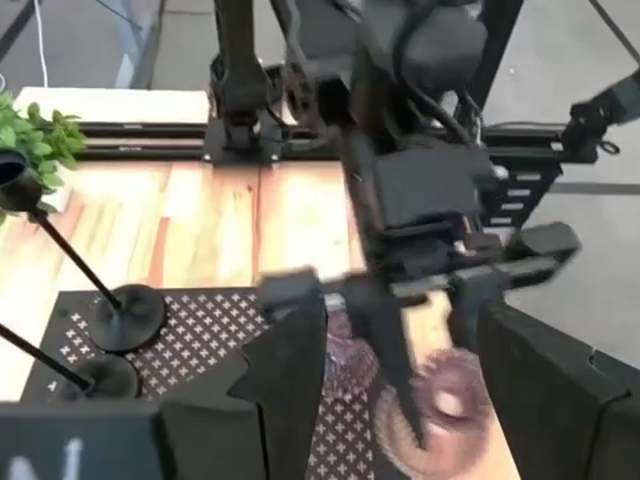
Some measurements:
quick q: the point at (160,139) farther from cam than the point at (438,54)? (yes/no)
yes
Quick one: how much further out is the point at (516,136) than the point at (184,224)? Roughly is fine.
109 mm
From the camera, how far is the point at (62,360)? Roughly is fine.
396 mm
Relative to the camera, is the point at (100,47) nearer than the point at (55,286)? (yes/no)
no
